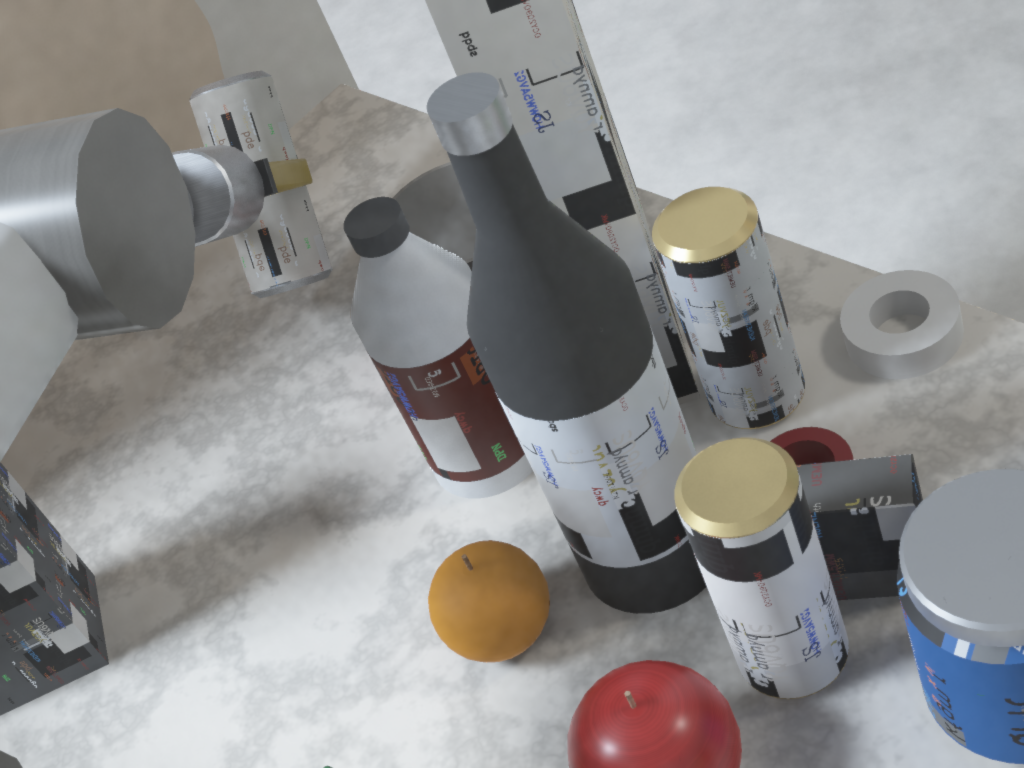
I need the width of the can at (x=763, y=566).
~52 millimeters.

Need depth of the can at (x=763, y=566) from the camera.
~686 millimeters.

